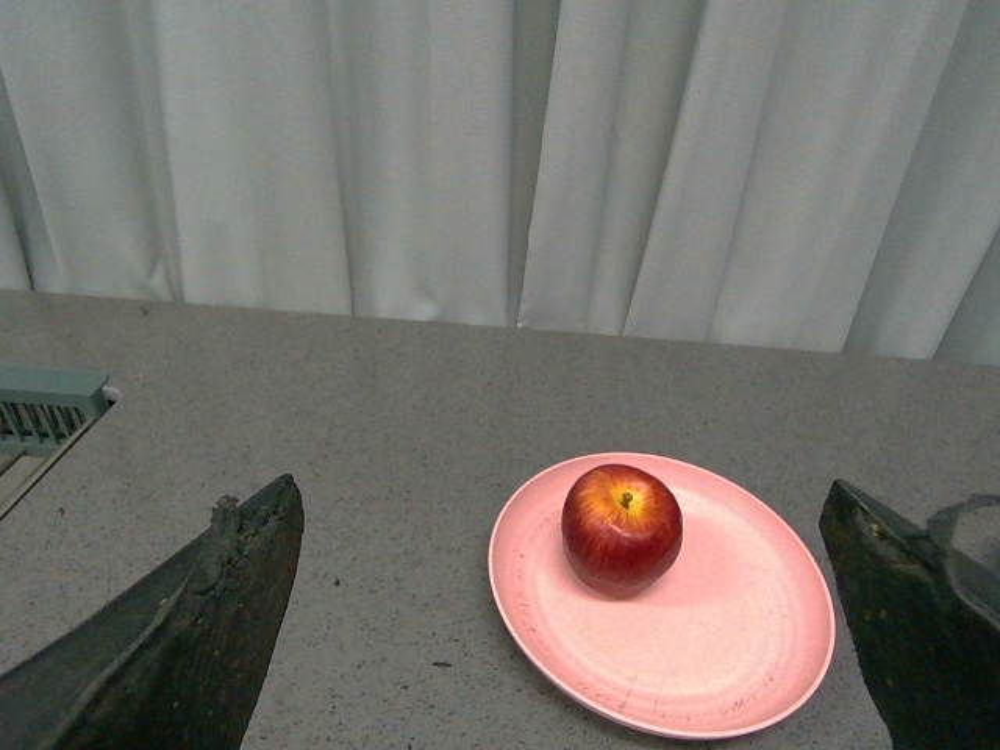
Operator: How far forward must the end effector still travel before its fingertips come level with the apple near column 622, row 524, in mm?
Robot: ~215 millimetres.
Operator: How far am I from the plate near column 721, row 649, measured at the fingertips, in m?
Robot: ~0.353 metres.
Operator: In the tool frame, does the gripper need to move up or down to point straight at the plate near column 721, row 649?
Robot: Down.
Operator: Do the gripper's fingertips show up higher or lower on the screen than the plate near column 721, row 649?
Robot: Higher.
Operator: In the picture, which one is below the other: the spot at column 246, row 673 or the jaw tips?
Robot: The spot at column 246, row 673.
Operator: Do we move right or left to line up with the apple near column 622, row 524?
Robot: Right.
